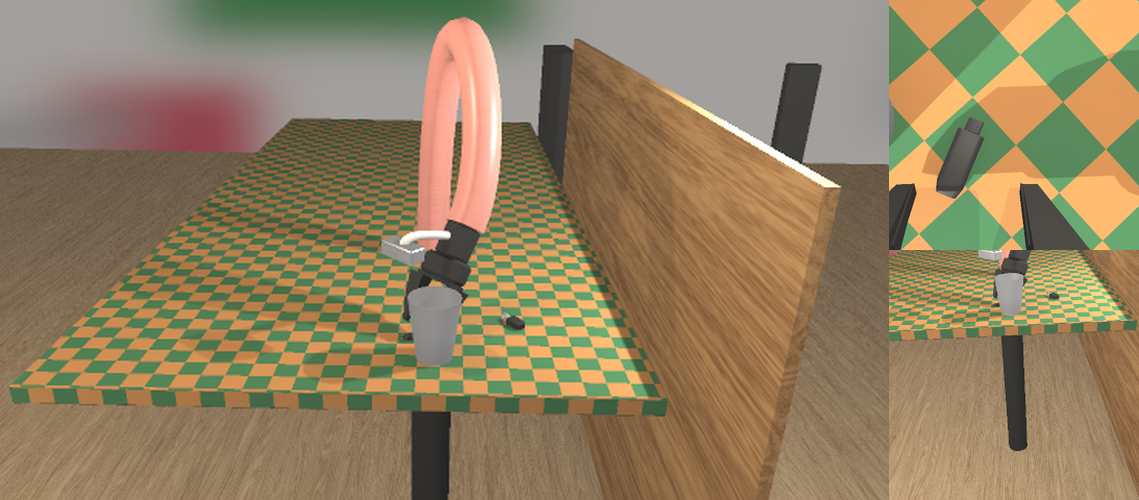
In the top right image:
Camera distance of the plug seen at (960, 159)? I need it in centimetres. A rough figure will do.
13 cm

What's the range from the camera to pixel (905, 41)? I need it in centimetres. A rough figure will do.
13 cm

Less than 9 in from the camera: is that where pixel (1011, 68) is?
yes

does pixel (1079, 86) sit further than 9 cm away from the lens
yes

